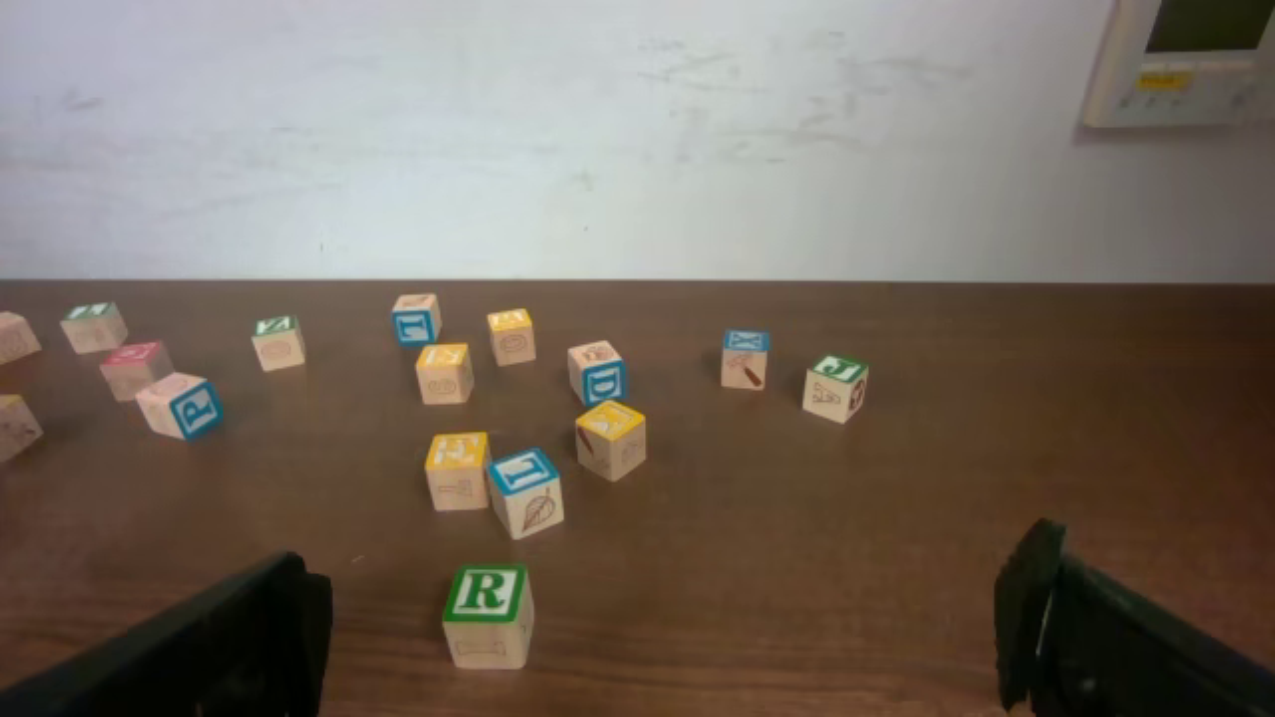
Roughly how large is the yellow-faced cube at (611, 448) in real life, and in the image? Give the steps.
Real size ≈ 4.5 cm
Edges: (611, 401), (611, 478)
Apparent size = 478 - 401 = 77 px
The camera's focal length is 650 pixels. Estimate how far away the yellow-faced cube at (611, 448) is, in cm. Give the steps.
Distance = focal length * real size / apparent size = 650 * 4.5 / 77 = 38.0 cm
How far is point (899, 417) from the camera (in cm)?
42.4
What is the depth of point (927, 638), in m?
0.280
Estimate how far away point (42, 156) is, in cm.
60.5
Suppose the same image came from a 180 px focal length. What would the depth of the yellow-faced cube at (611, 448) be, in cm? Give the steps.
Distance = focal length * real size / apparent size = 180 * 4.5 / 77 = 10.5 cm
